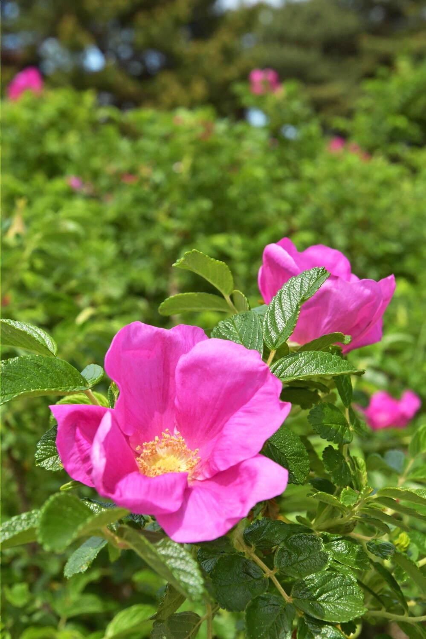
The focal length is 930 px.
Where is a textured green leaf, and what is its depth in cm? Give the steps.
Pixel: (167, 562)
Edges: (120, 526), (203, 589)
Span in the image = √((203 − 120)² + (589 − 526)²) = 104 px
Actual span ≈ 3.1 cm
Depth = focal length × actual span ÷ span in the image = 930 × 3.1 ÷ 104 = 27.7 cm
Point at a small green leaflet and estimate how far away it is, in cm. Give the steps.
Pixel: (311, 366)
Edges: (270, 367), (362, 370)
Span in the image = √((362 − 270)² + (370 − 367)²) = 92 px
Actual span ≈ 3.2 cm
Depth = focal length × actual span ÷ span in the image = 930 × 3.2 ÷ 92 = 32.3 cm
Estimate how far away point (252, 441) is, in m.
0.30
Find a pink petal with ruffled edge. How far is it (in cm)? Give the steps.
Pixel: (226, 404)
Edges: (222, 340), (230, 465)
Span in the image = √((230 − 222)² + (465 − 340)²) = 125 px
Actual span ≈ 4.2 cm
Depth = focal length × actual span ÷ span in the image = 930 × 4.2 ÷ 125 = 31.2 cm
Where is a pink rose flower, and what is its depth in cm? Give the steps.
Pixel: (179, 431)
Edges: (50, 406), (286, 471)
Span in the image = √((286 − 50)² + (471 − 406)²) = 245 px
Actual span ≈ 8.2 cm
Depth = focal length × actual span ÷ span in the image = 930 × 8.2 ÷ 245 = 31.1 cm
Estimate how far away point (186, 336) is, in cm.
33.0
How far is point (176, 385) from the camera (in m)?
0.32
